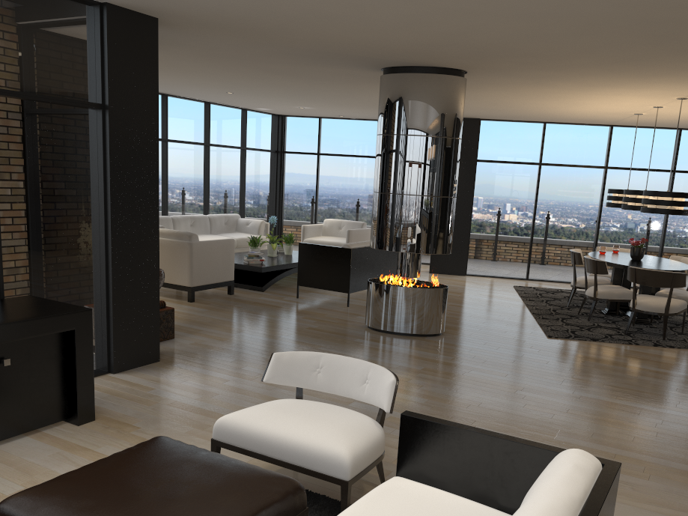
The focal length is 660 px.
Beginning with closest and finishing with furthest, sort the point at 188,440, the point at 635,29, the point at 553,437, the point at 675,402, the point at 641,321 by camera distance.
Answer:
1. the point at 188,440
2. the point at 553,437
3. the point at 635,29
4. the point at 675,402
5. the point at 641,321

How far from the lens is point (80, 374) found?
4.10 meters

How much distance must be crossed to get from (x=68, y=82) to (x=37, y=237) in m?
1.10

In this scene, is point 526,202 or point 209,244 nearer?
point 209,244

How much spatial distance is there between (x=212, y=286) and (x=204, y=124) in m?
4.18

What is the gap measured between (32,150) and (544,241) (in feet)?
29.9

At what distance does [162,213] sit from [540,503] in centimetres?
999

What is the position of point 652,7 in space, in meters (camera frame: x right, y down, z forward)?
(1.86, -1.50, 4.10)

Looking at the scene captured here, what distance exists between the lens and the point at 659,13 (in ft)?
13.8

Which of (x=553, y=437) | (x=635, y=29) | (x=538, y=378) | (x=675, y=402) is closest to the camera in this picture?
(x=553, y=437)

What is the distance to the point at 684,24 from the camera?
4450mm

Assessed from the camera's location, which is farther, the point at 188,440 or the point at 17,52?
the point at 17,52

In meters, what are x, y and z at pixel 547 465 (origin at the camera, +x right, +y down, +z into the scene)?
(0.68, 0.69, 2.13)

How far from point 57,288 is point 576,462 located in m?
3.99

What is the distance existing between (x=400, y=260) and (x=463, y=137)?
204 inches

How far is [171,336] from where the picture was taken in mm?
6358

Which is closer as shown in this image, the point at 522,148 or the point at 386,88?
the point at 386,88

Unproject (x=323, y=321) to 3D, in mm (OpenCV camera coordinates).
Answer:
(-231, 728, 7516)

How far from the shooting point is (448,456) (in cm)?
243

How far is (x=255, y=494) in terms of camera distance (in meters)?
2.40

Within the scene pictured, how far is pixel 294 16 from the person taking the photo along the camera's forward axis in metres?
4.93

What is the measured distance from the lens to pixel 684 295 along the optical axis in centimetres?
817

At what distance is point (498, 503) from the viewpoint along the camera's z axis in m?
2.34
